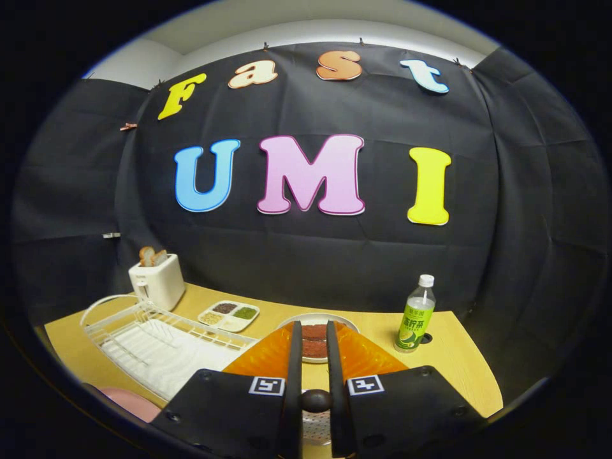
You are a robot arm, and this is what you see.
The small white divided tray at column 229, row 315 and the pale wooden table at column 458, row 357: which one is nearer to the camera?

pale wooden table

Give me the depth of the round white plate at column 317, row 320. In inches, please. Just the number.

19.8

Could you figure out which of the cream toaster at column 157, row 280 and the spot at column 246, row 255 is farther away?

spot at column 246, row 255

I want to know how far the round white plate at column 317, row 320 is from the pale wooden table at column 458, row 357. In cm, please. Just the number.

37.9

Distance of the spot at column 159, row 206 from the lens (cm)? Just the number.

76.5

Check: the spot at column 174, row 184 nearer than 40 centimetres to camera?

No

